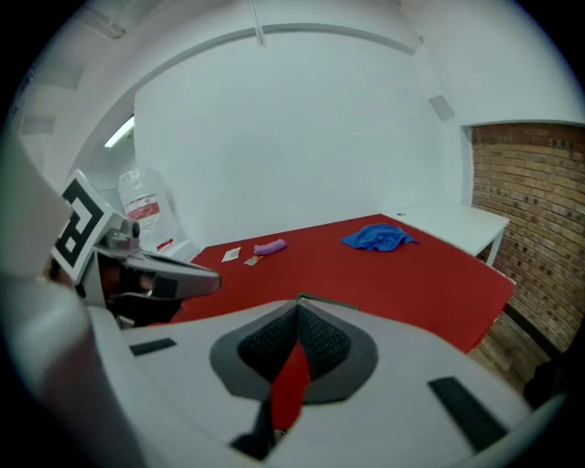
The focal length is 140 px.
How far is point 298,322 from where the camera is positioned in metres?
0.099

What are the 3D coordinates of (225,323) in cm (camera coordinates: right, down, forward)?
(-3.8, 4.9, 6.2)

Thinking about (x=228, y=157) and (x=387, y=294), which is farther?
(x=228, y=157)

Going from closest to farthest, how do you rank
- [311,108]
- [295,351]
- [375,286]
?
[295,351], [375,286], [311,108]

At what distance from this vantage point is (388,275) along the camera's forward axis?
34.0 cm

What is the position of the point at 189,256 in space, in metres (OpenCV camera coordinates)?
(-0.647, 0.145, 0.718)

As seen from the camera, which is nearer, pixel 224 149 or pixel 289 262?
pixel 289 262

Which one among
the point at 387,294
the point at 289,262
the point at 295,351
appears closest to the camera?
the point at 295,351

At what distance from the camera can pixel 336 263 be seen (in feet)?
1.486

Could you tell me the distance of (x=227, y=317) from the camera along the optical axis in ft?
0.225

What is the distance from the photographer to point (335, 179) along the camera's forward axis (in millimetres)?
763

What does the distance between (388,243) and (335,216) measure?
0.402 m

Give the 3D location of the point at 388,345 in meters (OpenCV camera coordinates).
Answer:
(0.039, 0.047, 0.042)

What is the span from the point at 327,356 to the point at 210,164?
932mm

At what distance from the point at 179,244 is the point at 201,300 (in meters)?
0.532

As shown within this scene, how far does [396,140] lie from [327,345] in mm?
1122

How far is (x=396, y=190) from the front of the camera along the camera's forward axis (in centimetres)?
79.7

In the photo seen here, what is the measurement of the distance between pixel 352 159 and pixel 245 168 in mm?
622

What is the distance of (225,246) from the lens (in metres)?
0.802

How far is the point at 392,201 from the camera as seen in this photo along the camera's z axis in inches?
32.32

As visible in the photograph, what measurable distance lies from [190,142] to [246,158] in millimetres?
386

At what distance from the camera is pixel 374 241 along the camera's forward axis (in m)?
0.492

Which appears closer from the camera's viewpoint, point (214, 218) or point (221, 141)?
point (221, 141)
